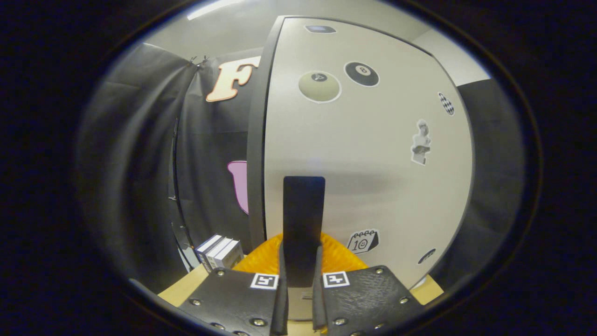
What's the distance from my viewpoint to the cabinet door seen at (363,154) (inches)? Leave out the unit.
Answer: 5.5
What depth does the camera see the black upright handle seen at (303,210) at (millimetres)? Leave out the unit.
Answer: 112
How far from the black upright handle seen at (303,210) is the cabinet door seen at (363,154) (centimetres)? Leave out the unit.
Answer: 8.4
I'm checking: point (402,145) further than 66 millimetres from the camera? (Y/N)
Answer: Y
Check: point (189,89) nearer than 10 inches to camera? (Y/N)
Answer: N
